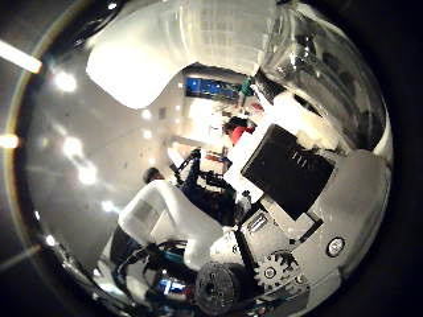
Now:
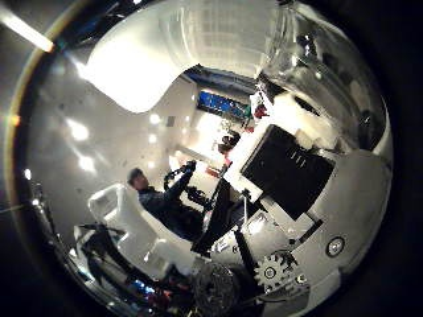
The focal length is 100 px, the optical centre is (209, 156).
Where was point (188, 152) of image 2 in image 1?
[184, 141]
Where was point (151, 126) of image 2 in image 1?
[144, 122]
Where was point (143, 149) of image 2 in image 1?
[140, 147]
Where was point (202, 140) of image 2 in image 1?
[197, 127]
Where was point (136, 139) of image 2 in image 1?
[132, 138]
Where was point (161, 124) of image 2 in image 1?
[154, 118]
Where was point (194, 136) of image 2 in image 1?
[188, 124]
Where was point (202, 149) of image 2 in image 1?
[199, 136]
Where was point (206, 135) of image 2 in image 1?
[200, 121]
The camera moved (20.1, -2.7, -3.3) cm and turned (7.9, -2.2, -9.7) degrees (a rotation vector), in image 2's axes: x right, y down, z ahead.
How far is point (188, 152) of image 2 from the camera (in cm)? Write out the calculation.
Same point in image 1: (184, 141)
Lens distortion: small
Corrected for the turn = (184, 141) rotated by (-7.9, 2.2, 9.7) degrees = (190, 151)
Disparity in x = 190 - 188 = 2 px, too small to triangulate
Depth by eye ≈ 634.4 cm
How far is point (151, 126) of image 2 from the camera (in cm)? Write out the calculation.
Same point in image 1: (144, 122)
Lens distortion: too large to triangulate
Depth by eye ≈ 387.3 cm
